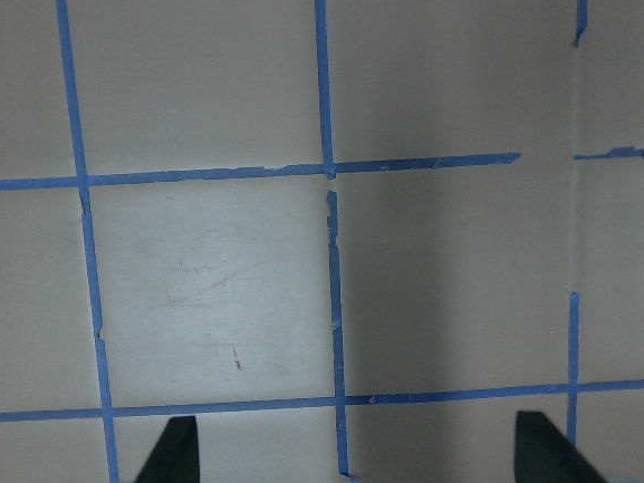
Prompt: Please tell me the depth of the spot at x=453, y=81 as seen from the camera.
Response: Roughly 0.494 m

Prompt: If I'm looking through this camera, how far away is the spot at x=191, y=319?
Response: Roughly 0.520 m

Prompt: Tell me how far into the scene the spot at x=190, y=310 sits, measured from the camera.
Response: Roughly 0.519 m

